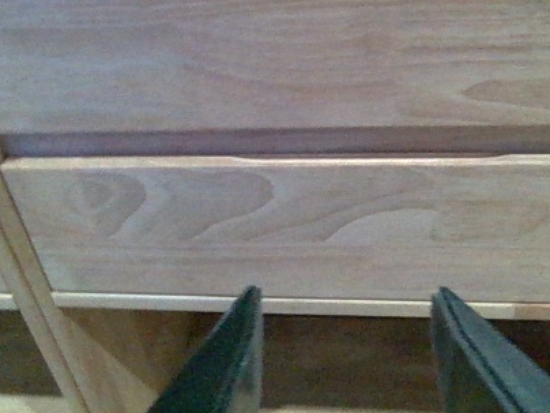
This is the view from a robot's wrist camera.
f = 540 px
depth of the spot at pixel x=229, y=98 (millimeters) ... 367
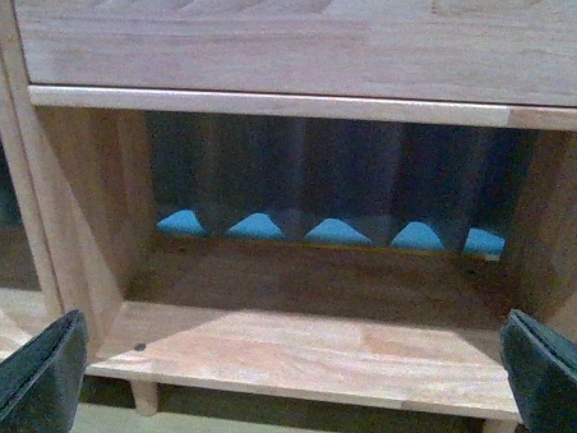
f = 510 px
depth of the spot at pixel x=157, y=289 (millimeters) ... 717
